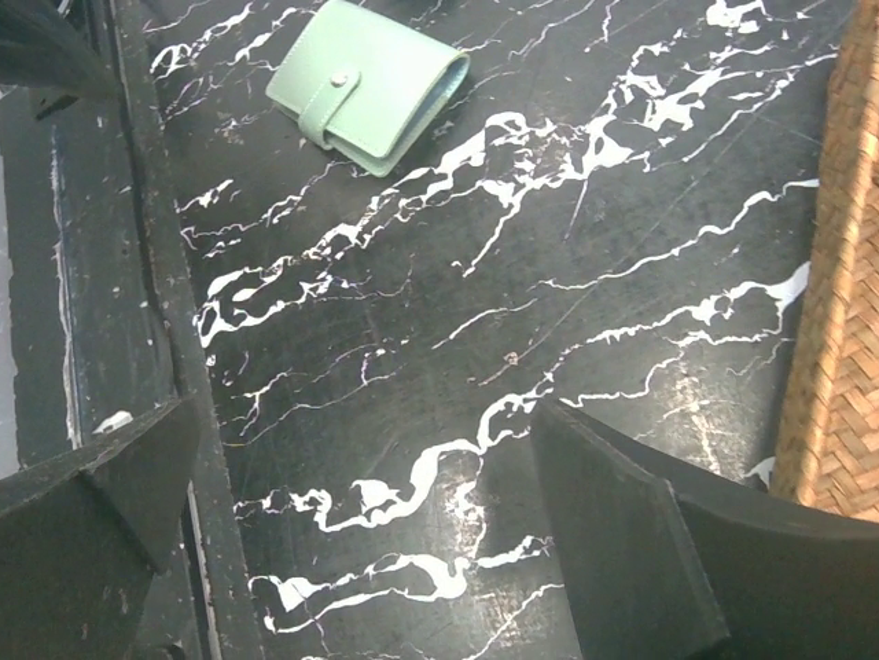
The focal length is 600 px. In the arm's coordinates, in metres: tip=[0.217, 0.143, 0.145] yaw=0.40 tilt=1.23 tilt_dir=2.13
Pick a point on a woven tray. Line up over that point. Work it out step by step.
Woven tray: at (864, 432)
Spot straight below the gripper: (479, 466)
Gap right in the image ≈ 0.142 m
Gap up in the image ≈ 0.004 m
Image right, in the arm's axes = (cos(yaw), sin(yaw)) = (cos(0.40), sin(0.40)) = (0.921, 0.389)
Image up, in the arm's axes = (-sin(yaw), cos(yaw)) = (-0.389, 0.921)
Move = gap right × image right + gap up × image up = 0.142 × (0.921, 0.389) + 0.004 × (-0.389, 0.921) = (0.129, 0.059) m
New position = tip + move = (0.217, 0.143) + (0.129, 0.059) = (0.346, 0.202) m
Distance to move = √(0.129² + 0.059²) = 0.142 m
Lined up before moving (within 0.02 m)? 0.142 ≥ 0.02, so no
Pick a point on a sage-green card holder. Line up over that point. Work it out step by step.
Sage-green card holder: at (367, 79)
Spot straight below the gripper: (479, 466)
Gap right in the image ≈ -0.043 m
Gap up in the image ≈ 0.208 m
Image right, in the arm's axes = (cos(yaw), sin(yaw)) = (cos(0.40), sin(0.40)) = (0.921, 0.389)
Image up, in the arm's axes = (-sin(yaw), cos(yaw)) = (-0.389, 0.921)
Move = gap right × image right + gap up × image up = -0.043 × (0.921, 0.389) + 0.208 × (-0.389, 0.921) = (-0.121, 0.175) m
New position = tip + move = (0.217, 0.143) + (-0.121, 0.175) = (0.096, 0.318) m
Distance to move = √((-0.121)² + 0.175²) = 0.213 m
Lined up before moving (within 0.02 m)? 0.213 ≥ 0.02, so no
